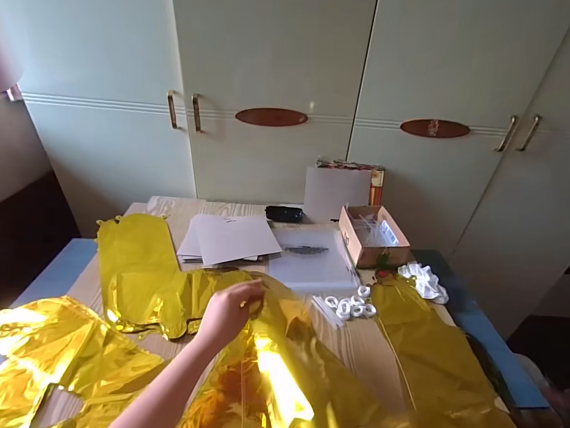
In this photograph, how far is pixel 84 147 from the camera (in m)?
1.039

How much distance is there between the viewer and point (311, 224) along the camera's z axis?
86.0cm

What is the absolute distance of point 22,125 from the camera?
3.160 ft

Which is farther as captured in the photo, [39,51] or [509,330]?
[509,330]

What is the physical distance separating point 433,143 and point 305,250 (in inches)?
20.35

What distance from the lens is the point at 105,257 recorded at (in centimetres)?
66.9

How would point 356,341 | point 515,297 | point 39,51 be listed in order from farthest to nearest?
point 515,297 > point 39,51 > point 356,341

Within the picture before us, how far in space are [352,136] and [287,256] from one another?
1.346ft

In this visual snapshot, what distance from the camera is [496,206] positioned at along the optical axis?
46.54 inches

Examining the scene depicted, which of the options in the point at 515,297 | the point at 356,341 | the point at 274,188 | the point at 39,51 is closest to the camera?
the point at 356,341

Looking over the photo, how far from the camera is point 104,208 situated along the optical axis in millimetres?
1146

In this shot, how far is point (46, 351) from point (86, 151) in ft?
2.595

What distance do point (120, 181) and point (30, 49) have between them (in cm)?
59.9

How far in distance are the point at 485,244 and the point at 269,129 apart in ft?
3.692

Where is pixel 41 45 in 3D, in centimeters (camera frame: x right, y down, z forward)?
(-96.7, -67.0, 113.3)

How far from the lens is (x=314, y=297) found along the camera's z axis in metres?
0.624

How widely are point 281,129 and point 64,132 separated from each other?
0.745 metres

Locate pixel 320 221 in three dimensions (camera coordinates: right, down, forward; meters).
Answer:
(0.109, 0.023, 0.882)

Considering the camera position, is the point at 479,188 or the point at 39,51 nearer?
the point at 479,188

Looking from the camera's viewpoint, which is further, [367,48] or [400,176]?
[400,176]

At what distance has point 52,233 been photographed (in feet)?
3.312

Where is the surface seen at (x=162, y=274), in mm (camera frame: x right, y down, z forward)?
(-280, 138, 651)

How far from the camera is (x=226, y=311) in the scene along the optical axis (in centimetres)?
41.0
